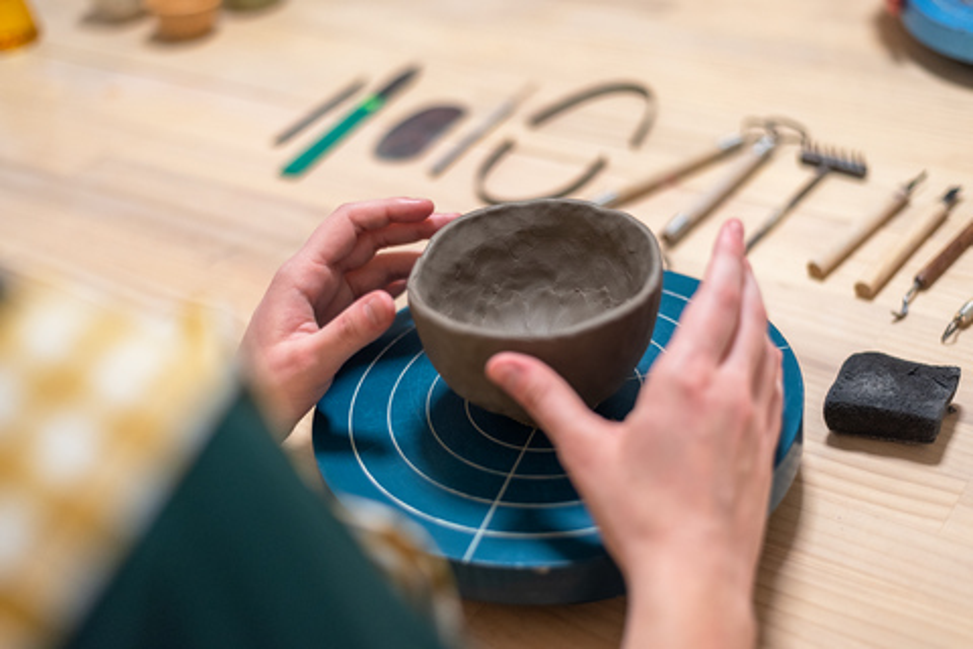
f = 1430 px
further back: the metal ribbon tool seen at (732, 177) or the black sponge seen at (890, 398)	metal ribbon tool
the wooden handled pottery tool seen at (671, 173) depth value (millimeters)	941
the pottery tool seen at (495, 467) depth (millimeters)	692
